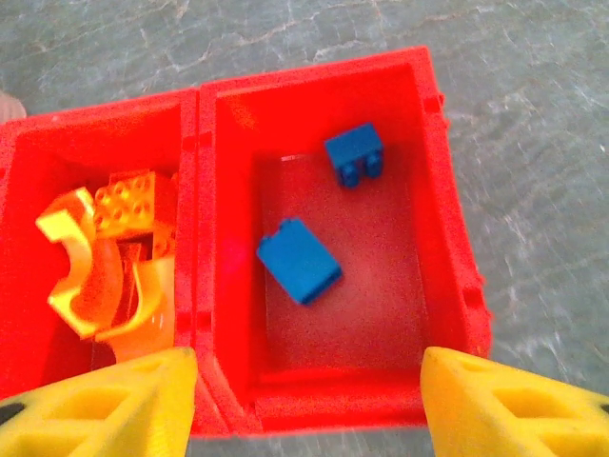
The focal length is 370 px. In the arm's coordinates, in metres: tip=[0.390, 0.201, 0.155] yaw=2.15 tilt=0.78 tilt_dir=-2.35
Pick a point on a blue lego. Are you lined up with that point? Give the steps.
Blue lego: at (301, 264)
Where the gripper would land if it went straight down: (355, 353)
Gap right in the image ≈ -0.026 m
Gap up in the image ≈ 0.047 m
Image right, in the arm's axes = (cos(yaw), sin(yaw)) = (cos(2.15), sin(2.15)) = (-0.547, 0.837)
Image up, in the arm's axes = (-sin(yaw), cos(yaw)) = (-0.837, -0.547)
Move = gap right * image right + gap up * image up = -0.026 * (-0.547, 0.837) + 0.047 * (-0.837, -0.547) = (-0.025, -0.047) m
Goal = tip + move = (0.390, 0.201) + (-0.025, -0.047) = (0.365, 0.154) m
Length of the move = sqrt((-0.025)^2 + (-0.047)^2) = 0.053 m
Lined up (within 0.02 m)? 0.053 >= 0.02, so no
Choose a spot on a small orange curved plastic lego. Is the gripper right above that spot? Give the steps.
Small orange curved plastic lego: at (147, 333)
Where the gripper would land if it went straight down: (355, 353)
Gap right in the image ≈ -0.113 m
Gap up in the image ≈ 0.010 m
Image right, in the arm's axes = (cos(yaw), sin(yaw)) = (cos(2.15), sin(2.15)) = (-0.547, 0.837)
Image up, in the arm's axes = (-sin(yaw), cos(yaw)) = (-0.837, -0.547)
Move = gap right * image right + gap up * image up = -0.113 * (-0.547, 0.837) + 0.010 * (-0.837, -0.547) = (0.053, -0.100) m
Goal = tip + move = (0.390, 0.201) + (0.053, -0.100) = (0.443, 0.101) m
Length of the move = sqrt(0.053^2 + (-0.100)^2) = 0.113 m
Lined up (within 0.02 m)? 0.113 >= 0.02, so no
